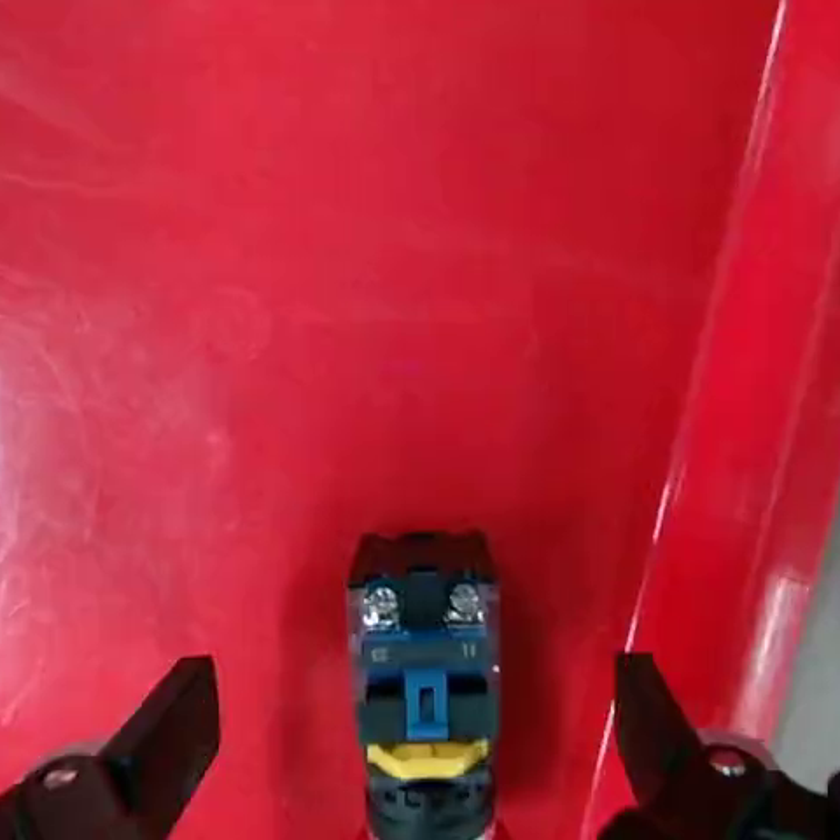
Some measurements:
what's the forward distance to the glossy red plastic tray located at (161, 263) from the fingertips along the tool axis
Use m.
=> 0.008 m forward.
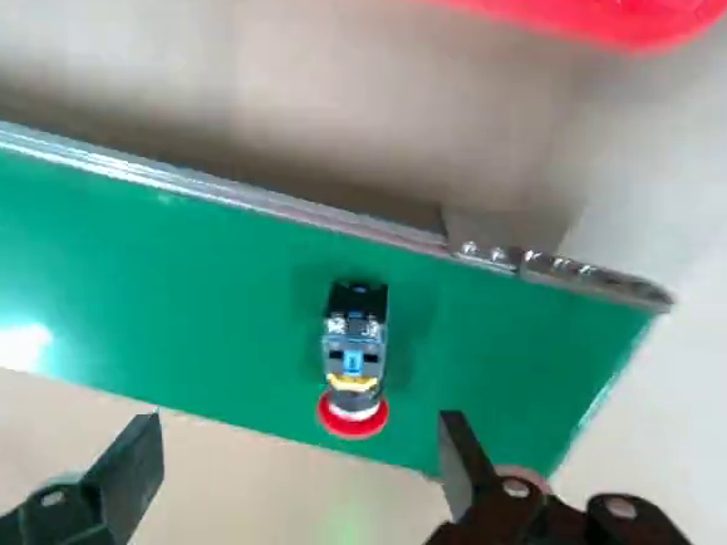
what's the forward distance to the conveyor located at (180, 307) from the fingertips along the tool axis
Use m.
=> 0.113 m forward.
